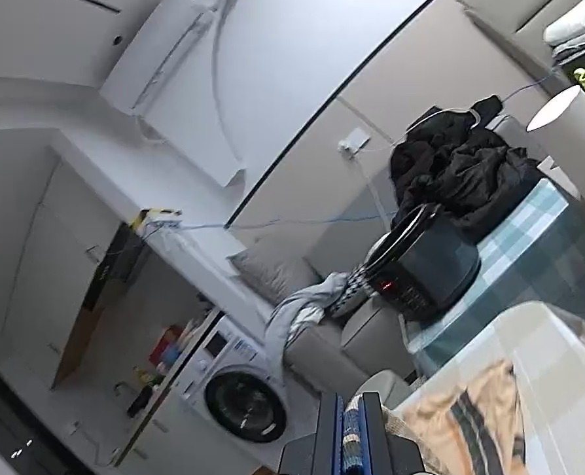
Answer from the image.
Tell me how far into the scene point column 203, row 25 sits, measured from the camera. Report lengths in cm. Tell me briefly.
From where the picture was taken, point column 203, row 25 is about 244.7 cm away.
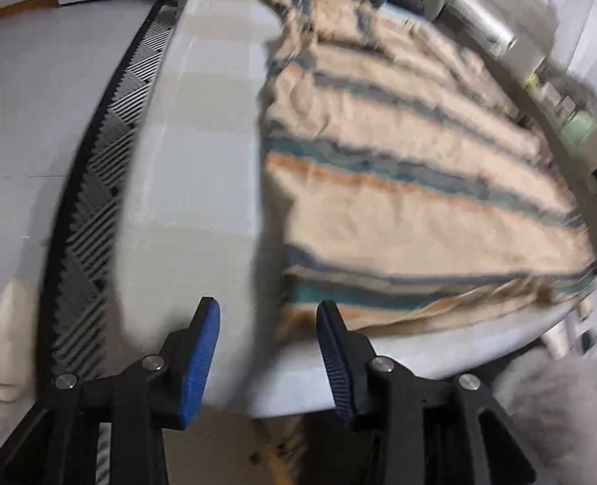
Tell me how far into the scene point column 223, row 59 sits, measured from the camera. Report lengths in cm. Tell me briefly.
From where the picture was taken, point column 223, row 59 is about 24.6 cm away.
